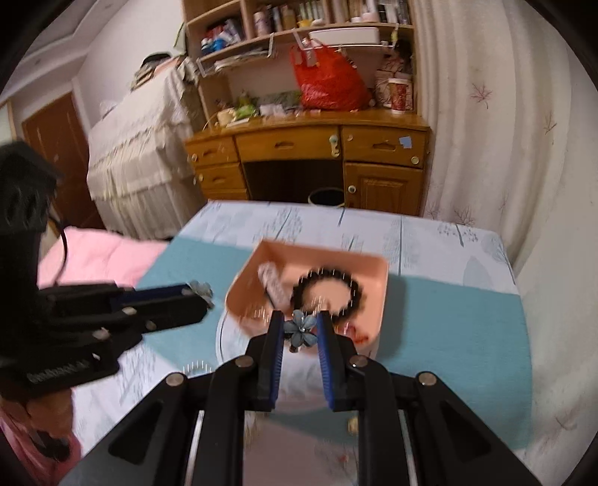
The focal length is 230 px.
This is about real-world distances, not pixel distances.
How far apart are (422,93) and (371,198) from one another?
554 millimetres

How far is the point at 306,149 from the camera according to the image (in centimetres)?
88.3

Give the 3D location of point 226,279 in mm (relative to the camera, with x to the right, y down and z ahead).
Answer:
(-115, 35, 346)

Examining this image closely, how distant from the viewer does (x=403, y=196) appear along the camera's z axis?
0.886 metres

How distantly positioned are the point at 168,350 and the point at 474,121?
74.3cm

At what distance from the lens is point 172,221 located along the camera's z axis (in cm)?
134.7

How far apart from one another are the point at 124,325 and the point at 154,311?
2.4 centimetres

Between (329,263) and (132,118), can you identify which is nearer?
(329,263)

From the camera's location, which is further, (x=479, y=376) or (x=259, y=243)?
(x=259, y=243)

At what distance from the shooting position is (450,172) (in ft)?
1.568

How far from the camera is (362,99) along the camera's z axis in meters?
0.853

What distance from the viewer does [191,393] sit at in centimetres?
6.2

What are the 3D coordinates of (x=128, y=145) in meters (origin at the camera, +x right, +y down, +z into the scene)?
(-1.170, -0.764, 1.085)

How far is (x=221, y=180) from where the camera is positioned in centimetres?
113.5

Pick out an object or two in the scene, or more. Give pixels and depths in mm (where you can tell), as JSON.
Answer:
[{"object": "wooden desk", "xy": [306, 149], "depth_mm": 883}, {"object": "red plastic bag", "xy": [329, 85], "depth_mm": 759}, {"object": "lace-edged cover", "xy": [138, 149]}]

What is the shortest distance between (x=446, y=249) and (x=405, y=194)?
648 millimetres

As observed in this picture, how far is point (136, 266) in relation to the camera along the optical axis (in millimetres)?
610

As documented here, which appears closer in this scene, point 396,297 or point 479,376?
point 479,376
